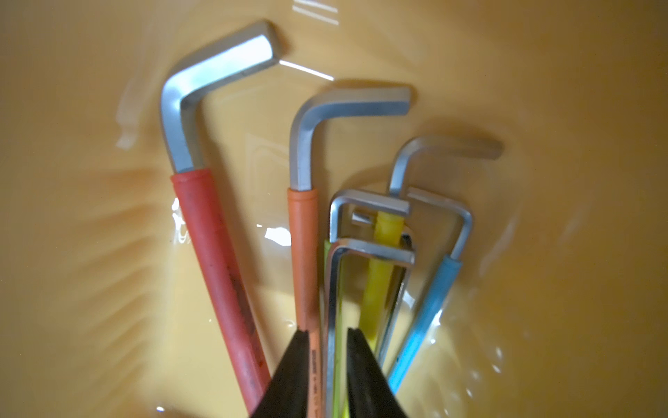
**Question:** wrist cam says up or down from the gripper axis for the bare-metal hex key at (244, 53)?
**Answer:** Up.

